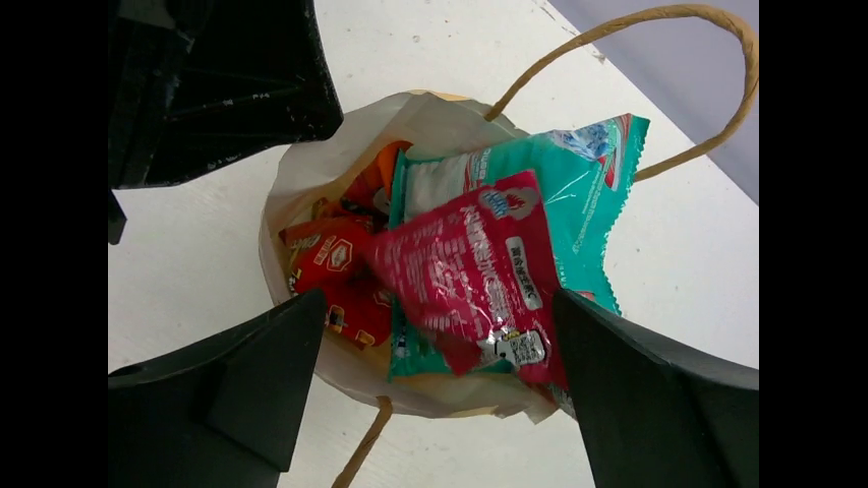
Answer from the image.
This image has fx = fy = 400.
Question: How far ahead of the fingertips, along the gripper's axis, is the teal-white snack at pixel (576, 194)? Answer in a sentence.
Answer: The forward offset of the teal-white snack at pixel (576, 194) from the gripper's fingertips along the gripper's pointing direction is 32mm.

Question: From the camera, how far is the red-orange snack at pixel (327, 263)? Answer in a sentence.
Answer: In this image, the depth of the red-orange snack at pixel (327, 263) is roughly 217mm.

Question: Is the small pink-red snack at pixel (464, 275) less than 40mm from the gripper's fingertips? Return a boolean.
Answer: True

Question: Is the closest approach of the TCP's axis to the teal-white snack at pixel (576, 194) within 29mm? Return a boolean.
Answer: False

